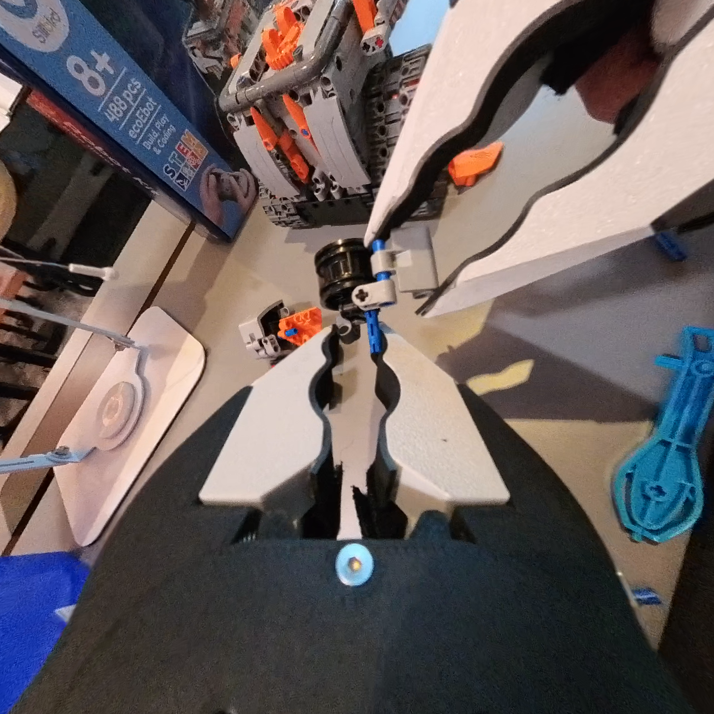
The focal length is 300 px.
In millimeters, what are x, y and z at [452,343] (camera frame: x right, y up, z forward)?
(61, 9, 192)

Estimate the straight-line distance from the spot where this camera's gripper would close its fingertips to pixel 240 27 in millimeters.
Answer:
344

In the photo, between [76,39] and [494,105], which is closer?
[494,105]

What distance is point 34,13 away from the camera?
19.0 cm

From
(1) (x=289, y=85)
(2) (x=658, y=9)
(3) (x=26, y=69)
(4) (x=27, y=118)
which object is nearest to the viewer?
(2) (x=658, y=9)

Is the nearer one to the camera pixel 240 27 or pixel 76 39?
pixel 76 39

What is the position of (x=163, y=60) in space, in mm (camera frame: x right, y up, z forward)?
(-159, 245, 247)

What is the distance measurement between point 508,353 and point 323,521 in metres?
0.152

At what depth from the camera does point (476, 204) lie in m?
0.217

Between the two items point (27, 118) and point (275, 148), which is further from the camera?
point (27, 118)

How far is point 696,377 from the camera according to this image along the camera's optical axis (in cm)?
12.5

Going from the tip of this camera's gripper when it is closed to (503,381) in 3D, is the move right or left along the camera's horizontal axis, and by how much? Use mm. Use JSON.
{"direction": "right", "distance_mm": 84}

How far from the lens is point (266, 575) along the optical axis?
0.157ft

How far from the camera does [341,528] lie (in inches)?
7.31

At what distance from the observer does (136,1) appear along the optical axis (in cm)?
22.4

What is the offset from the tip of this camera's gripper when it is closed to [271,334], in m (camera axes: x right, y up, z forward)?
(-0.065, 0.002, 0.076)

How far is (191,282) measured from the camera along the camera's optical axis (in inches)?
14.14

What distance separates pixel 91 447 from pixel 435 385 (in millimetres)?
404

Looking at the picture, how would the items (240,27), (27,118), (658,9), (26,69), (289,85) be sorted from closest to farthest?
(658,9)
(289,85)
(26,69)
(240,27)
(27,118)

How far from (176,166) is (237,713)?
36.1 cm

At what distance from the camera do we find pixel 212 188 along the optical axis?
0.309 m

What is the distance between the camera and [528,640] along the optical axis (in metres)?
0.041

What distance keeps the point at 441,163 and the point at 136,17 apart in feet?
1.001

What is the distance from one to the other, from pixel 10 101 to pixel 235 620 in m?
0.328

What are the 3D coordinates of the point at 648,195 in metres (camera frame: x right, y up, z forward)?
(0.066, 0.037, 0.068)

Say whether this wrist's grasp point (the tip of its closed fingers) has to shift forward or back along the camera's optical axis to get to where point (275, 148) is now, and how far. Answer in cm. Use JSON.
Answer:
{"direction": "forward", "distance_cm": 6.9}

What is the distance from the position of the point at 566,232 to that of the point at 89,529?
42.6 centimetres
